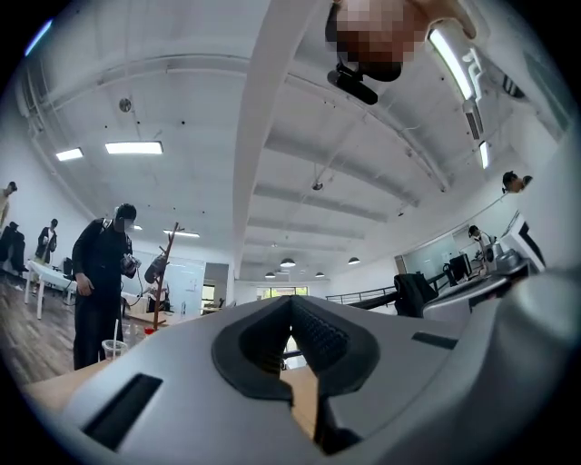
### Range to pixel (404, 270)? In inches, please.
222.5

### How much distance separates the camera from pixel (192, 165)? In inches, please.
103.0

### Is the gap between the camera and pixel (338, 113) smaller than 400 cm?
yes

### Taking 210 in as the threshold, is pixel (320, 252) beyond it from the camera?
yes

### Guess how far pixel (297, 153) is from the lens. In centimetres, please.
251.8

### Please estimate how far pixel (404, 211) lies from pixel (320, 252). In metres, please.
4.820

